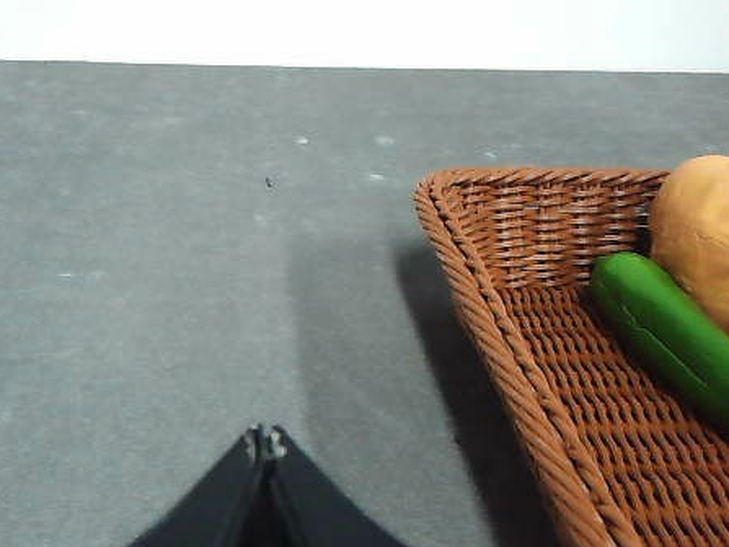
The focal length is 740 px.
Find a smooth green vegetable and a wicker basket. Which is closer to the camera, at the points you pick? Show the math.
Smooth green vegetable: at (649, 312), depth ≈ 31.7 cm
Wicker basket: at (661, 505), depth ≈ 26.2 cm
Comparison: 26.2 < 31.7
Answer: wicker basket
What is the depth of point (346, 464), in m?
0.29
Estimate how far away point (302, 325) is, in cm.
37.1
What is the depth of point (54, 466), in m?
0.29
